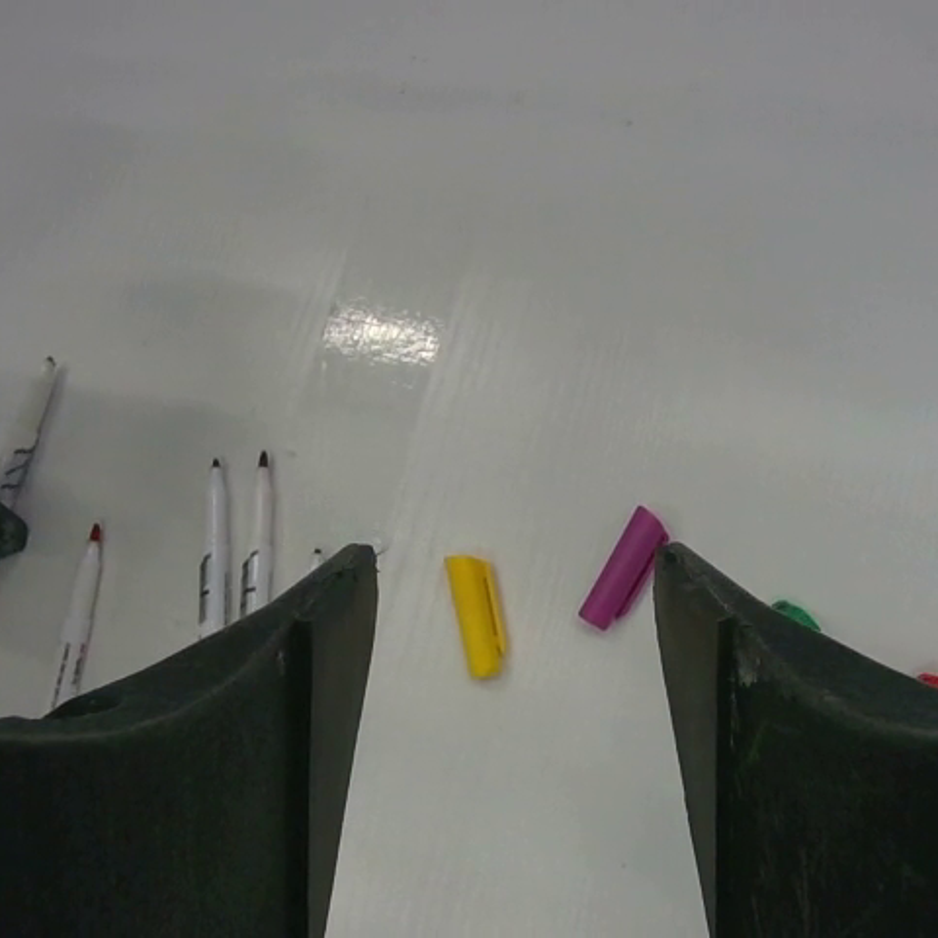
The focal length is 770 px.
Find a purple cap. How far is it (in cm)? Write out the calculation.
Pixel: (630, 565)
Edge pixels: (595, 626), (656, 517)
Size in the image = √((656 - 595)² + (626 - 517)²) = 125 px
Actual size ≈ 4.1 cm
Depth = focal length × actual size / size in the image = 770 × 4.1 / 125 = 25.3 cm
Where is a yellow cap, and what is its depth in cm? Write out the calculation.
Pixel: (473, 587)
Edge pixels: (466, 557), (493, 675)
Size in the image = √((493 - 466)² + (675 - 557)²) = 121 px
Actual size ≈ 4.0 cm
Depth = focal length × actual size / size in the image = 770 × 4.0 / 121 = 25.5 cm
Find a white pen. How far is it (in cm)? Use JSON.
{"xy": [73, 643], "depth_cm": 28.1}
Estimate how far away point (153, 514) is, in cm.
29.3
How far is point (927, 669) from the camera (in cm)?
23.6
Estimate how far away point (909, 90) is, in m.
0.28
